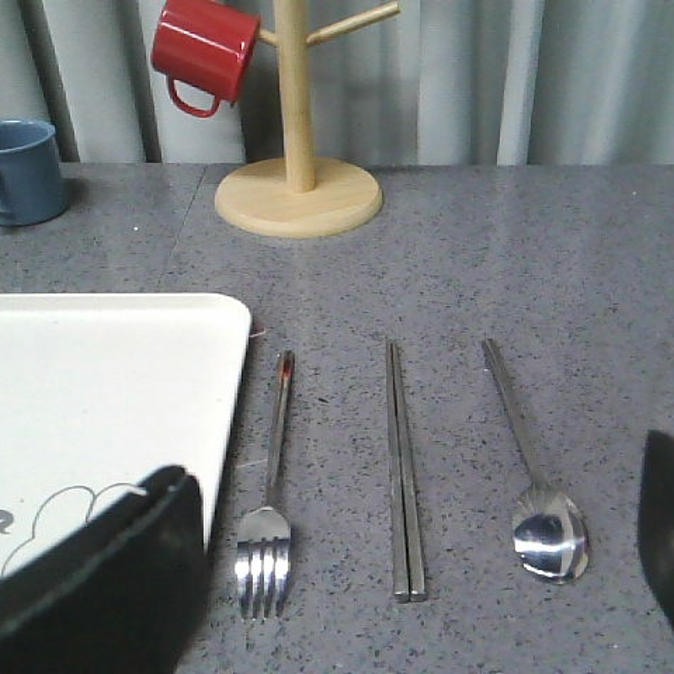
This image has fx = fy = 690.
(1) Tell me whether the jaws would still fall short of the spoon once pushed 300 millimetres along their axis.
Solution: No
(2) Does the fork sit on the left-hand side of the gripper in this picture?
Solution: Yes
(3) Say whether the arm needs to shift left or right to align with the spoon.
Solution: right
(4) How far away does the fork sit from the point where this was shot (mm)?
Solution: 328
(5) Check the wrist cam and decide if the hand goes up or down to aim at the spoon.
Solution: down
